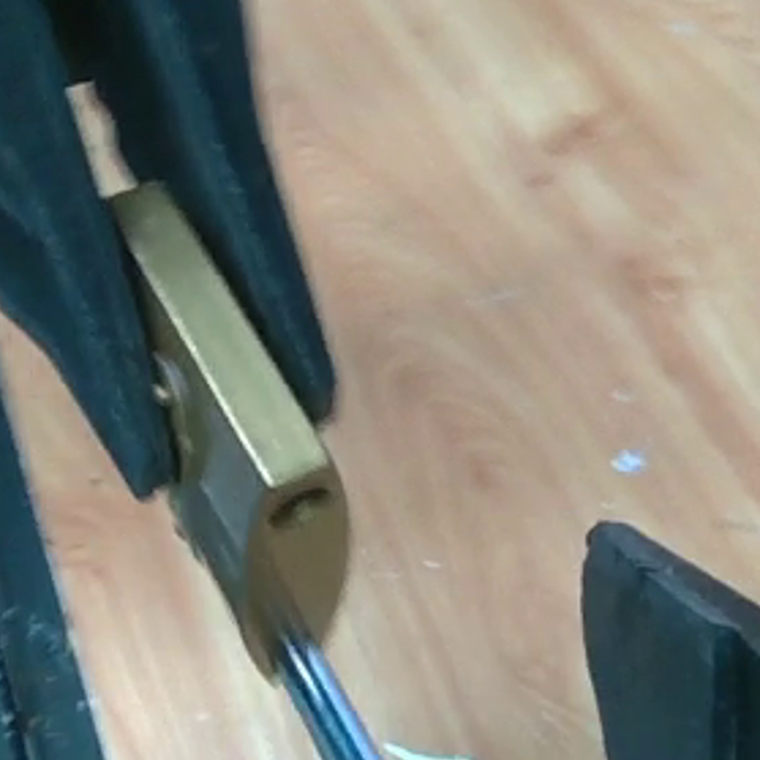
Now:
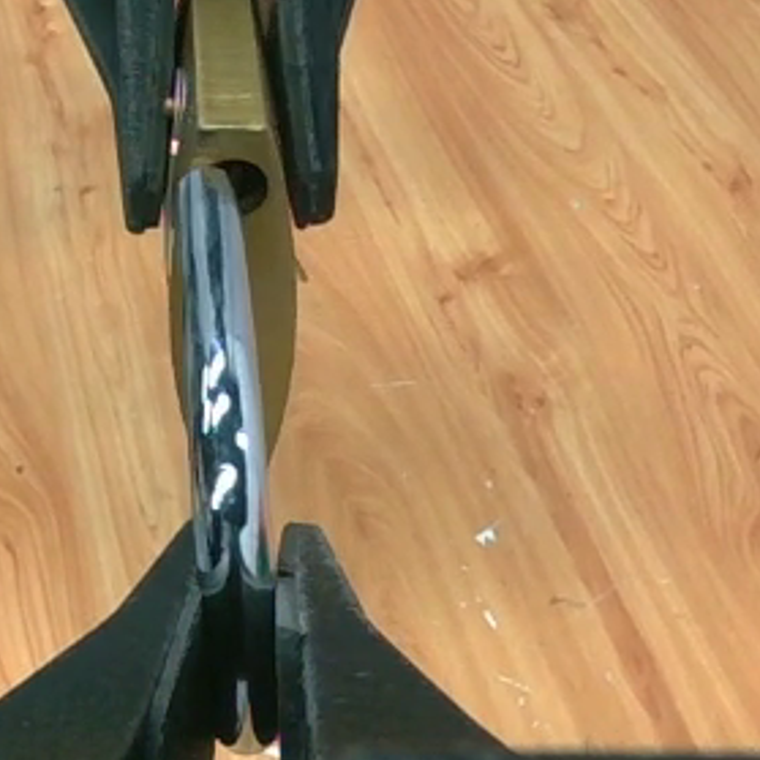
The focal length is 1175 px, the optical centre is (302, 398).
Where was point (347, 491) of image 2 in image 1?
[457, 439]
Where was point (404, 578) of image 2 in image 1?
[537, 530]
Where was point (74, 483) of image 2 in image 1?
hidden
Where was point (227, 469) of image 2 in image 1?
moved
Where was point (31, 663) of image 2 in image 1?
[140, 699]
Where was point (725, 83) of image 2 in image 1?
out of view
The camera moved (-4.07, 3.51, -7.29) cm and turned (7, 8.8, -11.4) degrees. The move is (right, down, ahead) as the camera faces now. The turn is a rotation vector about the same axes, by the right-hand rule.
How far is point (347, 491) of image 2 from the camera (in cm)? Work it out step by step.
Match in image 1: (457, 439)
Lens distortion: small
With the camera's turn undone = (457, 439) rotated by (-7, -8.8, 11.4) degrees = (252, 595)
Parallax in y = 595 - 491 = 104 px
Pixels from centre = 595 - 398 = 197 px
Depth = (focal length * move down - pixels from centre * move ahead) / parallax = (1175 * 3.51 - 197 * (-7.29)) / 104 = (4124.25 - (-1436.13)) / 104 = 5560.38 / 104 = 53.5 cm
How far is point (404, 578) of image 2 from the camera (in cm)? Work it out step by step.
Match in image 1: (537, 530)
Lens distortion: small
With the camera's turn undone = (537, 530) rotated by (-7, -8.8, 11.4) degrees = (313, 701)
Parallax in y = 701 - 578 = 123 px
Pixels from centre = 701 - 398 = 303 px
Depth = (focal length * move down - pixels from centre * move ahead) / parallax = (1175 * 3.51 - 303 * (-7.29)) / 123 = (4124.25 - (-2208.87)) / 123 = 6333.12 / 123 = 51.5 cm
